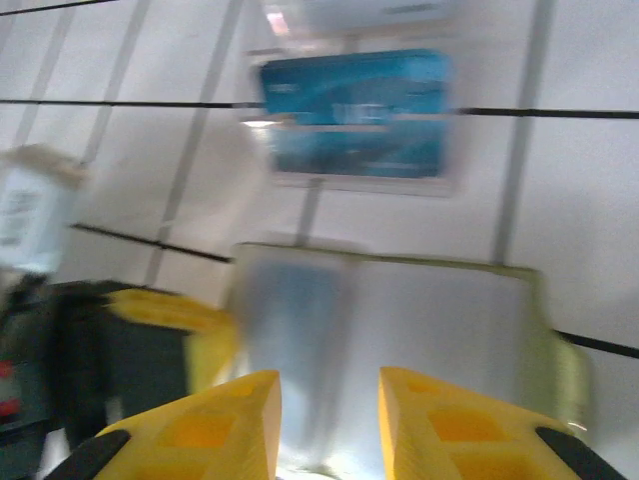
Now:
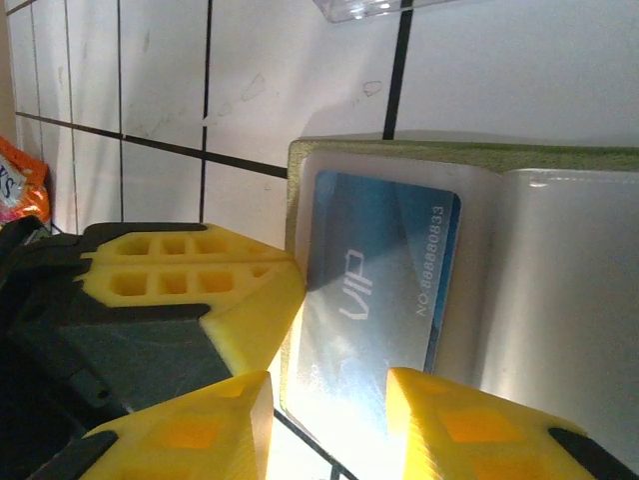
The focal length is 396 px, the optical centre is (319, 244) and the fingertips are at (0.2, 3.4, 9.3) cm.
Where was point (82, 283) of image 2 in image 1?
[108, 308]
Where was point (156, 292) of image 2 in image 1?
[159, 319]
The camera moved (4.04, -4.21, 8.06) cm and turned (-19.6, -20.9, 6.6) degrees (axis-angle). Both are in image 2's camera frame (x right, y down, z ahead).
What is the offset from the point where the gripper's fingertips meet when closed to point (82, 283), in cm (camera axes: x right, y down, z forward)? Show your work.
Same point in image 1: (108, 308)
Lens distortion: small
Without the rotation = (108, 308) rotated by (19.6, 20.9, -6.6) degrees = (271, 184)
Disparity in x = 271 - 82 = 189 px
Pixels from centre = 271 - 319 = -48 px
Depth = (focal length * move right - pixels from centre * move ahead) / disparity = (396 * 4.04 - (-48) * 8.06) / 189 = (1599.84 - (-386.88)) / 189 = 1986.72 / 189 = 10.5 cm
Right of the camera = (x - centre x) * depth / focal length = (82 - 319) * 10.5 / 396 = -6.3 cm
Down from the camera = (y - centre y) * depth / focal length = (283 - 244) * 10.5 / 396 = 1.0 cm
Offset = (right, down, depth) - fingertips = (-6.3, 1.0, 10.5) - (0.2, 3.4, 9.3) = (-6.5, -2.4, 1.2) cm
Would closing now pinch that exact spot? no
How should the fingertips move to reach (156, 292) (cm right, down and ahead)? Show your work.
Same point in image 1: (159, 319)
Lens distortion: small
Without the rotation = (159, 319) rotated by (19.6, 20.9, -6.6) degrees = (314, 189)
Disparity in x = 314 - 156 = 158 px
Pixels from centre = 314 - 319 = -5 px
Depth = (focal length * move right - pixels from centre * move ahead) / disparity = (396 * 4.04 - (-5) * 8.06) / 158 = (1599.84 - (-40.3)) / 158 = 1640.14 / 158 = 10.4 cm
Right of the camera = (x - centre x) * depth / focal length = (156 - 319) * 10.4 / 396 = -4.3 cm
Down from the camera = (y - centre y) * depth / focal length = (292 - 244) * 10.4 / 396 = 1.3 cm
Offset = (right, down, depth) - fingertips = (-4.3, 1.3, 10.4) - (0.2, 3.4, 9.3) = (-4.5, -2.1, 1.1) cm
Would closing now pinch that exact spot? no
